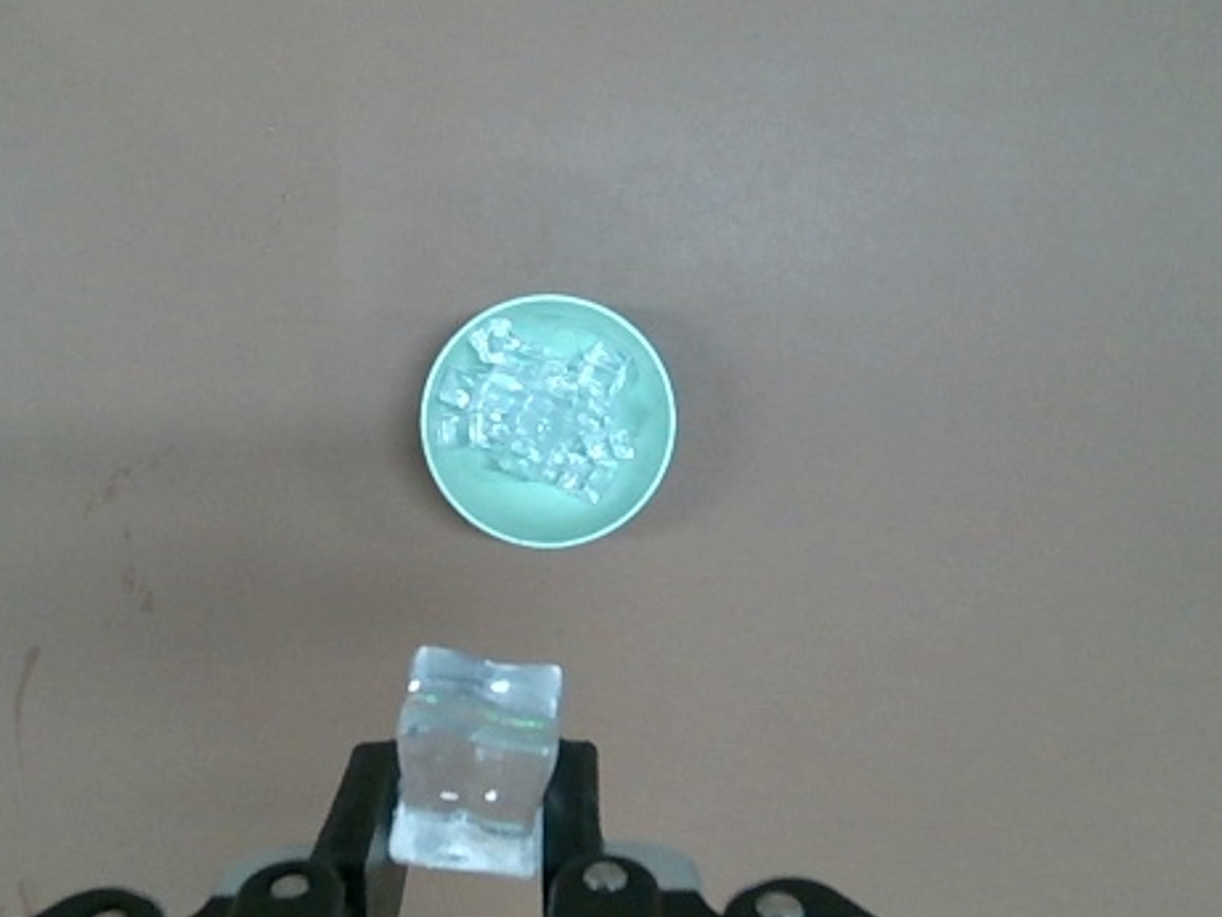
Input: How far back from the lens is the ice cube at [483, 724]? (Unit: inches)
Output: 5.7 inches
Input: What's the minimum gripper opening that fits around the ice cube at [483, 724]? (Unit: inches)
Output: 0.9 inches
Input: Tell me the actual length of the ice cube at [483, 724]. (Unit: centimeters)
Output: 3.2 centimeters
